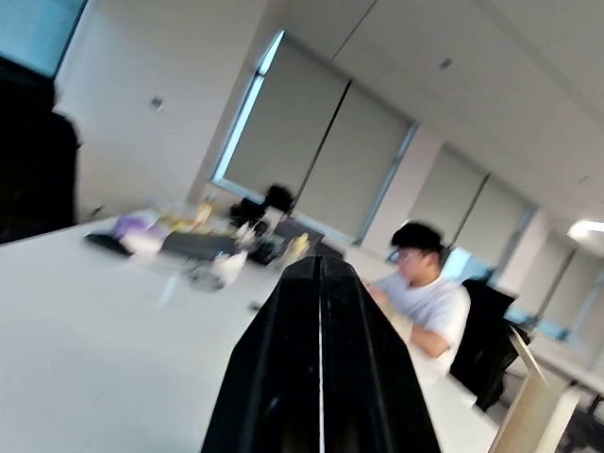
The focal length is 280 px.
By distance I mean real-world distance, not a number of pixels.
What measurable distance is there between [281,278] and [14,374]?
36.9 centimetres

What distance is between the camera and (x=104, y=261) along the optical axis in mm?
606

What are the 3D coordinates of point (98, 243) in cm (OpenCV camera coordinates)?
(-48.3, -0.4, 64.9)

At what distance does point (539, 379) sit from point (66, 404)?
0.434 metres

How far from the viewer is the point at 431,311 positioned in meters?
1.165

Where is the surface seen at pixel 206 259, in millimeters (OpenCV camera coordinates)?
(-348, 48, 937)

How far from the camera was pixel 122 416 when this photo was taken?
290 mm

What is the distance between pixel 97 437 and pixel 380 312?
1.074 ft

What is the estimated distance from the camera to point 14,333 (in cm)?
32.2

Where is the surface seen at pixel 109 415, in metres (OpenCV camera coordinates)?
(-0.202, 0.170, 0.284)

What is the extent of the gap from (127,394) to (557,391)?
415 mm

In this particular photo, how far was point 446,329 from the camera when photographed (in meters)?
1.068

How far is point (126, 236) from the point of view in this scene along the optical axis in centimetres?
71.8

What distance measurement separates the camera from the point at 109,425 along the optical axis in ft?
0.901

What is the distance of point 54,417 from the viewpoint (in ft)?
0.842

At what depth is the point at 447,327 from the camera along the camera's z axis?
1074 mm

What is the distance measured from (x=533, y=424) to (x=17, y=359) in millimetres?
490
